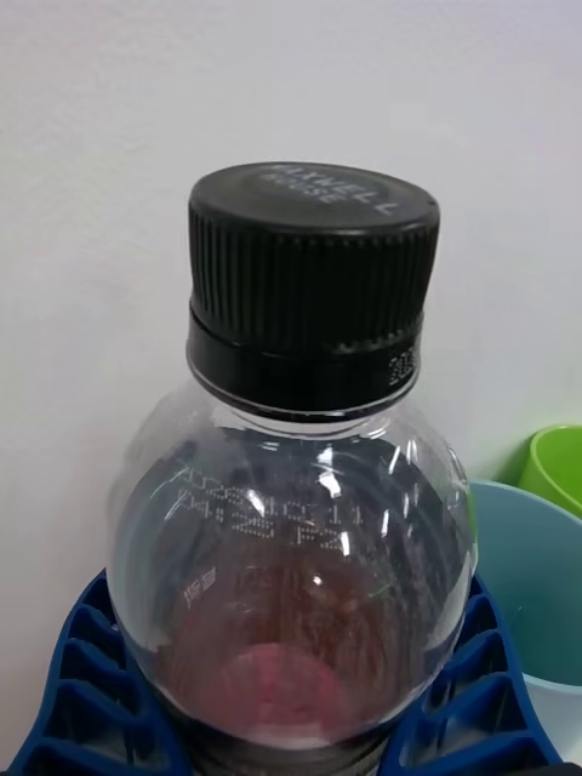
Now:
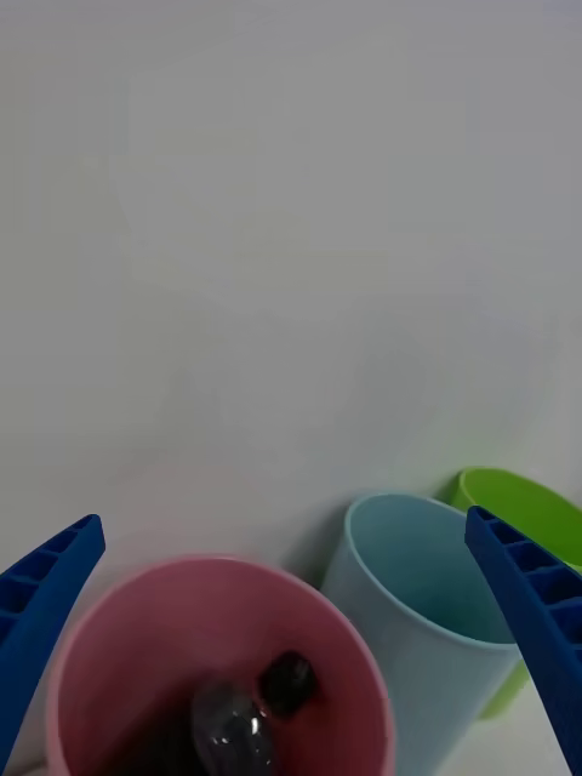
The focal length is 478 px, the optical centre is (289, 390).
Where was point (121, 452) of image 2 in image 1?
[97, 508]
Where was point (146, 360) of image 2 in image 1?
[94, 403]
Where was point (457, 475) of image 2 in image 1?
[528, 441]
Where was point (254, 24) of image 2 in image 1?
out of view
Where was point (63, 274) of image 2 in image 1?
out of view
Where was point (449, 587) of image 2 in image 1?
[527, 581]
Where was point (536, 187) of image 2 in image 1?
out of view
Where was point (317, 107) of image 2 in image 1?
[248, 17]
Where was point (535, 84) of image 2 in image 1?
out of view
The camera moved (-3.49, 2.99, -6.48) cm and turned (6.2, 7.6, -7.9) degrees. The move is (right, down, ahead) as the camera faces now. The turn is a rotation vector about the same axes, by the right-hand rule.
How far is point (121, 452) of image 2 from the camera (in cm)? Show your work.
Match in image 1: (97, 508)
Lens distortion: small
Without the rotation = (97, 508) rotated by (-6.2, -7.6, 7.9) degrees = (-9, 539)
Disparity in x = -9 - 121 = -130 px
Pixels from centre = -9 - 289 = -298 px
Depth = (focal length * move right - pixels from centre * move ahead) / disparity = (478 * (-3.49) - (-298) * (-6.48)) / (-130) = (-1668.22 - 1931.04) / (-130) = -3599.26 / (-130) = 27.7 cm
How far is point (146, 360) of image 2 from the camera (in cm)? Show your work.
Match in image 1: (94, 403)
Lens distortion: small
Without the rotation = (94, 403) rotated by (-6.2, -7.6, 7.9) degrees = (10, 424)
Disparity in x = 10 - 146 = -136 px
Pixels from centre = 10 - 289 = -279 px
Depth = (focal length * move right - pixels from centre * move ahead) / disparity = (478 * (-3.49) - (-279) * (-6.48)) / (-136) = (-1668.22 - 1807.92) / (-136) = -3476.14 / (-136) = 25.6 cm
